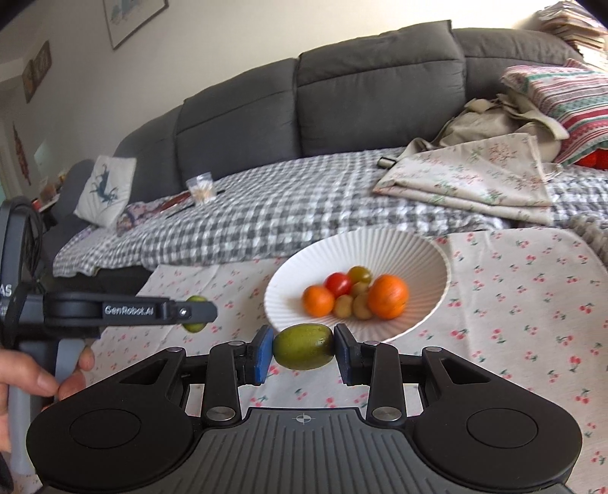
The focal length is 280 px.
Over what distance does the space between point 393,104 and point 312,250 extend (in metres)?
0.617

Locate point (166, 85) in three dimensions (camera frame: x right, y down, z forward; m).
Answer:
(-0.742, -0.945, 1.167)

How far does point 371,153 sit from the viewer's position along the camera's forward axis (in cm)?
77.6

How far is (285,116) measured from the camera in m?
0.920

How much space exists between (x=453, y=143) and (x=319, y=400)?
1.979 ft

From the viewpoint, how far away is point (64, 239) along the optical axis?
3.672 feet

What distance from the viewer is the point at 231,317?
38.7 centimetres

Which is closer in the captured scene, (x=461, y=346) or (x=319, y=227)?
(x=461, y=346)

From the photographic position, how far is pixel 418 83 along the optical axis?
26.89 inches

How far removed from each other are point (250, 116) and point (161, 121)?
578 mm

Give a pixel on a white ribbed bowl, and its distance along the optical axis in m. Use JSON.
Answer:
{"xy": [418, 247], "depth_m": 0.340}

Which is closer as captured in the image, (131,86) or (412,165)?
(412,165)

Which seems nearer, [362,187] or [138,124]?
[362,187]

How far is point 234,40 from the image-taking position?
3.211 feet

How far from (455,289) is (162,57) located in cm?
166.4

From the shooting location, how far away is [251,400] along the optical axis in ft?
0.851

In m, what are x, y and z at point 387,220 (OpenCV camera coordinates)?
(0.125, -0.064, 0.420)

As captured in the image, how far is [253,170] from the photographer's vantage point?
36.60 inches
